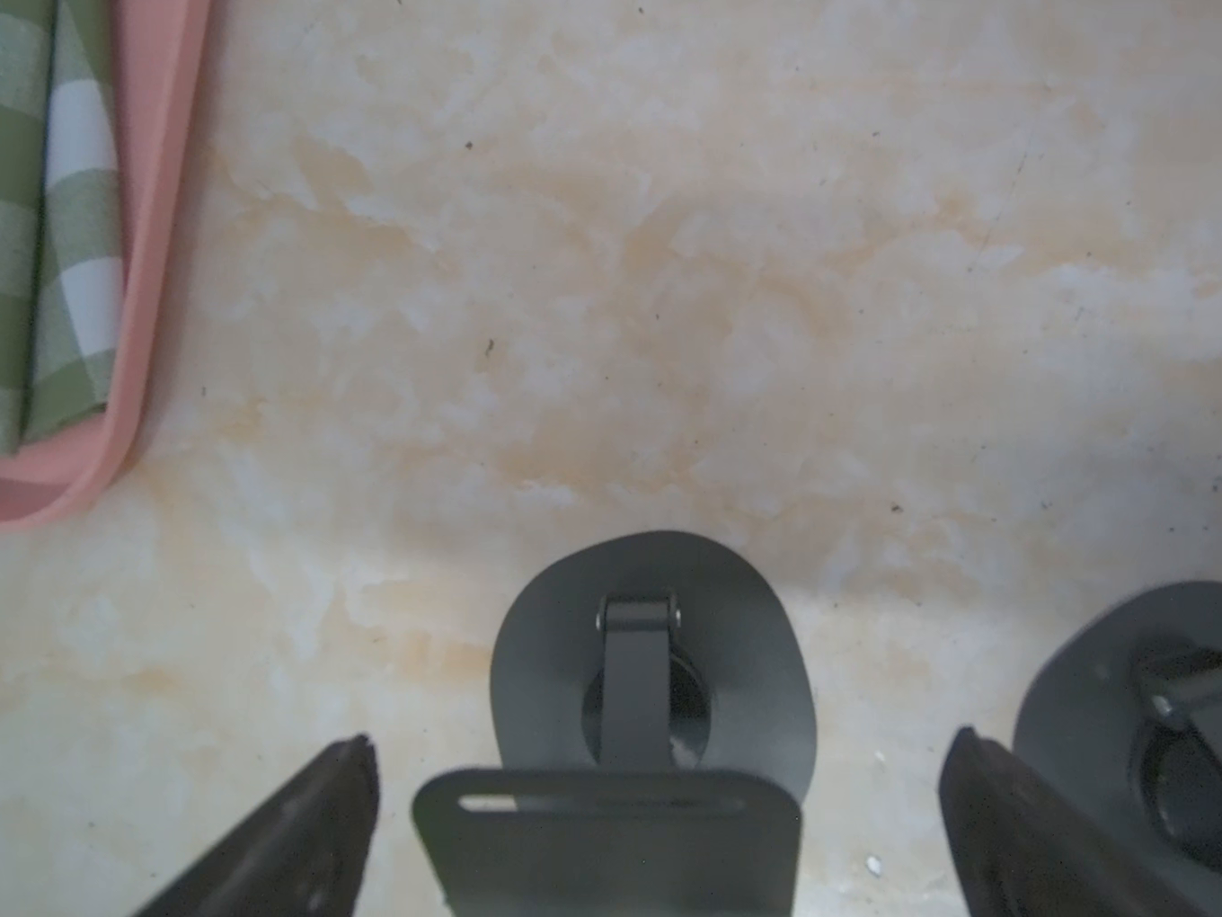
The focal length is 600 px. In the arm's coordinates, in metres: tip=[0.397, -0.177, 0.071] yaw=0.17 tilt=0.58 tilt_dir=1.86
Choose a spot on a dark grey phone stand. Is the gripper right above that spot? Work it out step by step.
Dark grey phone stand: pixel (1208, 731)
Spot straight below the gripper: (657, 682)
Offset right in the picture ≈ 0.114 m
Offset up in the picture ≈ -0.006 m
Picture right, in the arm's axes = (cos(yaw), sin(yaw)) = (cos(0.17), sin(0.17)) = (0.986, 0.169)
Picture up, in the arm's axes = (-sin(yaw), cos(yaw)) = (-0.169, 0.986)
Move = offset right × picture right + offset up × picture up = 0.114 × (0.986, 0.169) + (-0.006) × (-0.169, 0.986) = (0.113, 0.013) m
Target = tip + move = (0.397, -0.177) + (0.113, 0.013) = (0.510, -0.164) m
Length of the move = √(0.113² + 0.013²) = 0.114 m
Lined up (within 0.02 m)? 0.114 ≥ 0.02, so no
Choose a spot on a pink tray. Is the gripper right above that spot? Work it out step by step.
Pink tray: pixel (15, 491)
Spot straight below the gripper: (657, 682)
Offset right in the picture ≈ -0.180 m
Offset up in the picture ≈ 0.040 m
Picture right, in the arm's axes = (cos(yaw), sin(yaw)) = (cos(0.17), sin(0.17)) = (0.986, 0.169)
Picture up, in the arm's axes = (-sin(yaw), cos(yaw)) = (-0.169, 0.986)
Move = offset right × picture right + offset up × picture up = -0.180 × (0.986, 0.169) + 0.040 × (-0.169, 0.986) = (-0.184, 0.009) m
Target = tip + move = (0.397, -0.177) + (-0.184, 0.009) = (0.213, -0.168) m
Length of the move = √((-0.184)² + 0.009²) = 0.184 m
Lined up (within 0.02 m)? 0.184 ≥ 0.02, so no
